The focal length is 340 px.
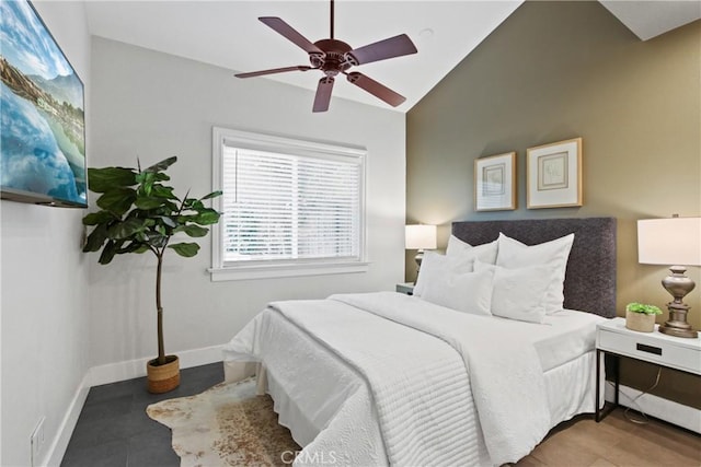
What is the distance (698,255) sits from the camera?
1.96 m

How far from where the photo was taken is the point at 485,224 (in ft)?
11.5

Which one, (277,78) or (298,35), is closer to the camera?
(298,35)

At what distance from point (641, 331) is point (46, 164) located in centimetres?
331

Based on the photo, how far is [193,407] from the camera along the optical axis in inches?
97.3

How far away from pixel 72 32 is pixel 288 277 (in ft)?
8.65

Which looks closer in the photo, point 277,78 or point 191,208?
point 191,208

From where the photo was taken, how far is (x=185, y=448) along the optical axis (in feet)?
6.57

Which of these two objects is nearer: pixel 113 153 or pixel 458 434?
pixel 458 434

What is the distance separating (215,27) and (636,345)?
13.0ft

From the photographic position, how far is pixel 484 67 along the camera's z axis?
3.67 metres

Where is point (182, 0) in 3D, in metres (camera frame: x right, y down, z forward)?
(-1.33, -1.84, 2.68)

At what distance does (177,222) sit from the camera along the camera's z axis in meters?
2.67

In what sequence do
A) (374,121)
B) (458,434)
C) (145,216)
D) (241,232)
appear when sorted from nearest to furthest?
(458,434) < (145,216) < (241,232) < (374,121)

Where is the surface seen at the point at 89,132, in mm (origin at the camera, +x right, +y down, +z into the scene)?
(-2146, -828, 2789)

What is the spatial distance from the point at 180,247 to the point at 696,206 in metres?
3.68

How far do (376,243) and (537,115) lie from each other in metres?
2.28

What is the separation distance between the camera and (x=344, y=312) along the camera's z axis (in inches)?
95.4

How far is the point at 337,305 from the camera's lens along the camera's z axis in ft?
8.58

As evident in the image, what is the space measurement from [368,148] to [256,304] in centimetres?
235

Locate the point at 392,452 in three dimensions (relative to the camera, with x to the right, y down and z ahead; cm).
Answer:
(16, 84, 131)

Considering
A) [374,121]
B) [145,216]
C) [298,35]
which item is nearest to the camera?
[298,35]

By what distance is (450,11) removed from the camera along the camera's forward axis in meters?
3.16
